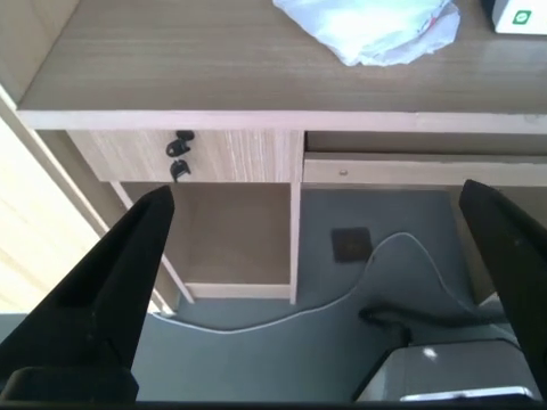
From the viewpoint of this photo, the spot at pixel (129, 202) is 575 millimeters away.
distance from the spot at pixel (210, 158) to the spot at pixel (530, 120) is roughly 362 millimeters
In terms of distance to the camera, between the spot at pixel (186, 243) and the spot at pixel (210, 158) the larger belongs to the spot at pixel (186, 243).
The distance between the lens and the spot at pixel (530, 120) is 385 millimeters.
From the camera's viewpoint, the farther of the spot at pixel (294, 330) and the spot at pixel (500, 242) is the spot at pixel (294, 330).
